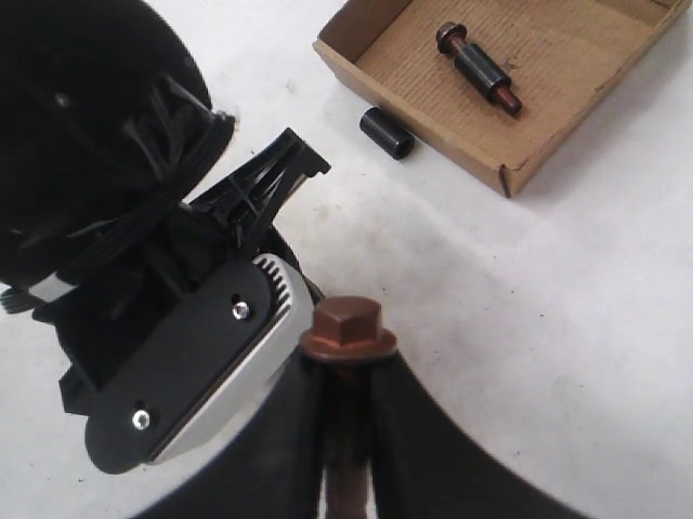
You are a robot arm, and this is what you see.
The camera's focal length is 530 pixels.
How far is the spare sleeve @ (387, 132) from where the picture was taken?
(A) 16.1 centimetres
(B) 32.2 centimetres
B
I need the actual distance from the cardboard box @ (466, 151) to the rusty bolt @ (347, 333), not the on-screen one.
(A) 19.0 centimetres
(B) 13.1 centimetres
A
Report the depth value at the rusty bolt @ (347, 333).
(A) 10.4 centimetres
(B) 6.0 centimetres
A
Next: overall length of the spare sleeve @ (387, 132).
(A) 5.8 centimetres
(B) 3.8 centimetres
B
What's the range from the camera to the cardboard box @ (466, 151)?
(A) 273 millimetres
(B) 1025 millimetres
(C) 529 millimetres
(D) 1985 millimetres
A
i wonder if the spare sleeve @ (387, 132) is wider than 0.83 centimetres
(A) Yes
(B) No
A
